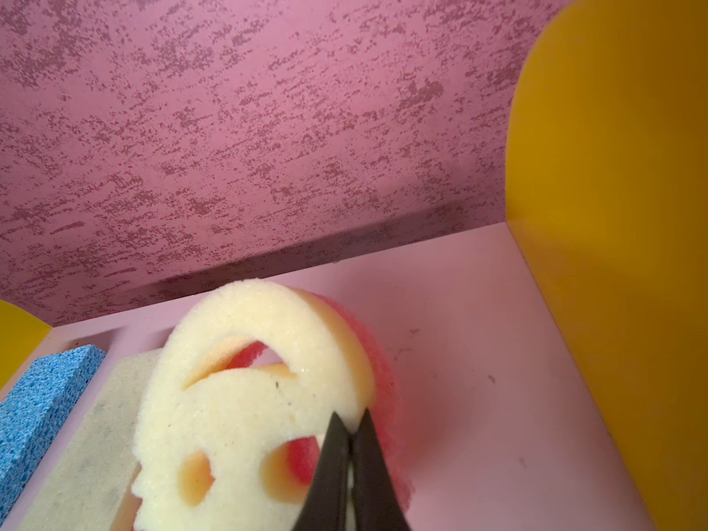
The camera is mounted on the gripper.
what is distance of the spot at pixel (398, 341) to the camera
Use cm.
18.2 cm
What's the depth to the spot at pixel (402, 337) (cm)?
18.2 cm
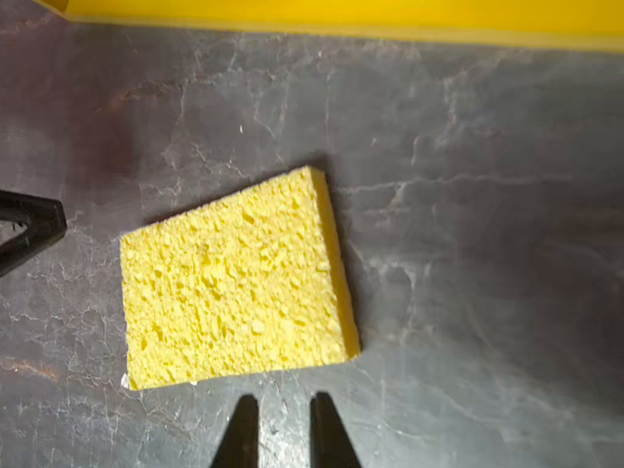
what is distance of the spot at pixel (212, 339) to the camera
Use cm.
19.3 cm
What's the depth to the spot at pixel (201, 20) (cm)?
21.3 cm
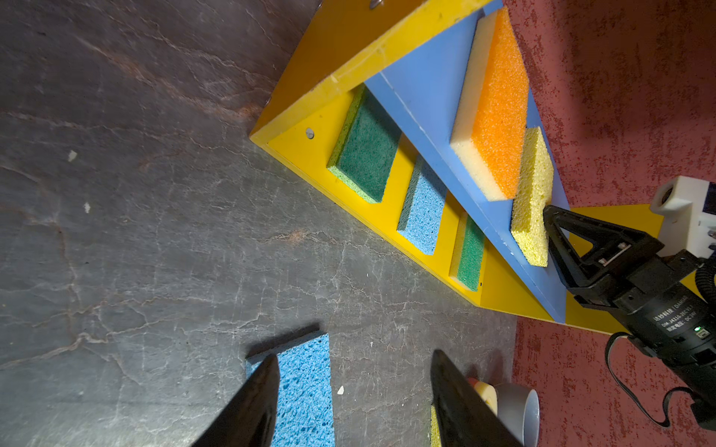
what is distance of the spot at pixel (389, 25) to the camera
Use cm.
10.2 cm
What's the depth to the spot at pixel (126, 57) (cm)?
16.6 cm
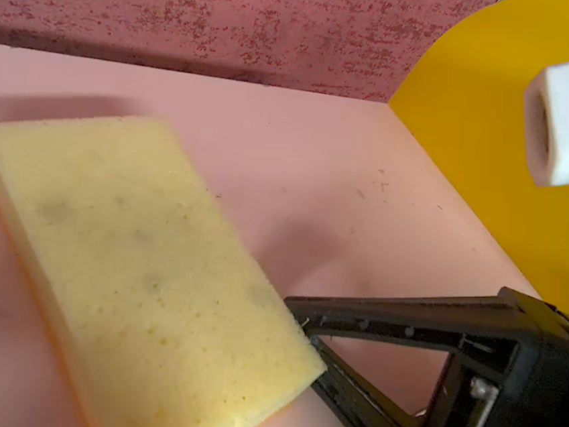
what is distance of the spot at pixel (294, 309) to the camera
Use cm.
16.2 cm
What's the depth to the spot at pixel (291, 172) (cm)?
25.0 cm
